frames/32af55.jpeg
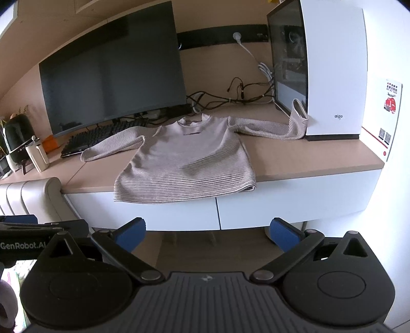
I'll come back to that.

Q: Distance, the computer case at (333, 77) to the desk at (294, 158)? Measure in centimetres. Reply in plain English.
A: Measured point to point, the computer case at (333, 77) and the desk at (294, 158) are 24.8 cm apart.
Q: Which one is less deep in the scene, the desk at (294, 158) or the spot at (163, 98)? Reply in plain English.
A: In the depth comparison of the desk at (294, 158) and the spot at (163, 98), the closer one is the desk at (294, 158).
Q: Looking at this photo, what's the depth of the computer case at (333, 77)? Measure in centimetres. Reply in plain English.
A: Looking through the camera, the computer case at (333, 77) is about 37.0 cm away.
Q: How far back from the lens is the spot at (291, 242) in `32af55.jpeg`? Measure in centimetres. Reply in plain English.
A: The spot at (291, 242) in `32af55.jpeg` has a depth from the camera of 9.6 cm.
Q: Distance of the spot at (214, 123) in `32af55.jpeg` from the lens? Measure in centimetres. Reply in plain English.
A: In camera coordinates, the spot at (214, 123) in `32af55.jpeg` has a depth of 64.8 cm.
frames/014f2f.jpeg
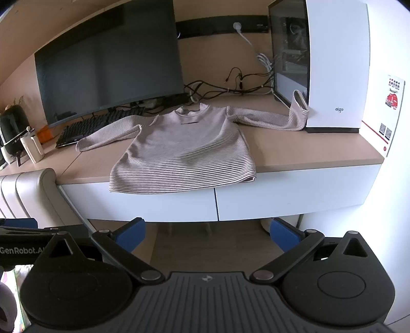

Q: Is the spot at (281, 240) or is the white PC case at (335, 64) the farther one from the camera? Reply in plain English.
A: In terms of distance to the camera, between the spot at (281, 240) and the white PC case at (335, 64) the larger belongs to the white PC case at (335, 64).
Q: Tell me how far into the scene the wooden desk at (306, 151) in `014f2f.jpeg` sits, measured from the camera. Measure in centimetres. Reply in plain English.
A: The wooden desk at (306, 151) in `014f2f.jpeg` is at a depth of 41.1 cm.
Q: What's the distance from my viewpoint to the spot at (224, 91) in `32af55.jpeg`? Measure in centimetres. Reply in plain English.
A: The estimated depth of the spot at (224, 91) in `32af55.jpeg` from the camera is 81.3 cm.
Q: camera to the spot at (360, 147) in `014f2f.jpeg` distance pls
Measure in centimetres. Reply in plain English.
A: The camera is separated from the spot at (360, 147) in `014f2f.jpeg` by 40.0 cm.
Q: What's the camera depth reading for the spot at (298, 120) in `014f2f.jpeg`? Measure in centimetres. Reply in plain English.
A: The distance from the camera to the spot at (298, 120) in `014f2f.jpeg` is 48.8 cm.
